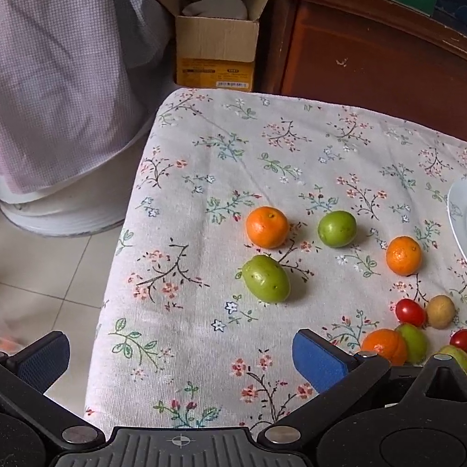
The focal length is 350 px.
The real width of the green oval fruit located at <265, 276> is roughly 4 cm.
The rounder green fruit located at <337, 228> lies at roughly 25 cm from the camera.
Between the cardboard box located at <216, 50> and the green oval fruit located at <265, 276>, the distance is 40 cm.
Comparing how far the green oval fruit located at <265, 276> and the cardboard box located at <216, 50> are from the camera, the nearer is the green oval fruit.
